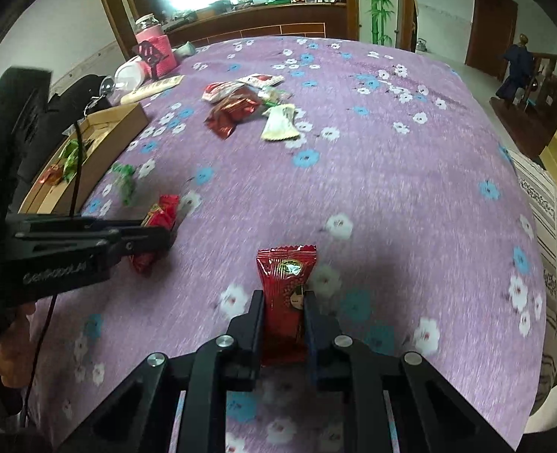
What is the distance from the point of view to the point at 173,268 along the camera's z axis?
14.9 cm

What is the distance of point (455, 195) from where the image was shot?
14.4 cm

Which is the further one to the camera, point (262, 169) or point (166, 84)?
point (166, 84)

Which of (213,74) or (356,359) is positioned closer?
(356,359)

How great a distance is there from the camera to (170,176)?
0.20 metres

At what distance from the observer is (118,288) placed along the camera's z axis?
147mm

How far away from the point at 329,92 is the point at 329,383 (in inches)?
11.58

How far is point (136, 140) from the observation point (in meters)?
0.26

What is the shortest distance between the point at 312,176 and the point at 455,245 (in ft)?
0.39

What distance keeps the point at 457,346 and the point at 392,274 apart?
0.211ft

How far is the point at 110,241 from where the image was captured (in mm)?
103

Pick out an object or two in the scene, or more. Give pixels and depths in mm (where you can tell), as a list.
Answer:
- cardboard box [99,142]
- pink jar [152,41]
- white cup [128,76]: 378 mm

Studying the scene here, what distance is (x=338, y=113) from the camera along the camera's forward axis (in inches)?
8.71

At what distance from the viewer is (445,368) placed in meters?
0.09

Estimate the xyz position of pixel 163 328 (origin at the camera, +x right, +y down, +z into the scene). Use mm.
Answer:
(-76, 66, 127)

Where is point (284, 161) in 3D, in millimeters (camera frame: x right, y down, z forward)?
(5, -55, 189)

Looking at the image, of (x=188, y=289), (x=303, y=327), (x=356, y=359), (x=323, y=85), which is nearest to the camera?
(x=356, y=359)

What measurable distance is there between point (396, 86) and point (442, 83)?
10.7 centimetres
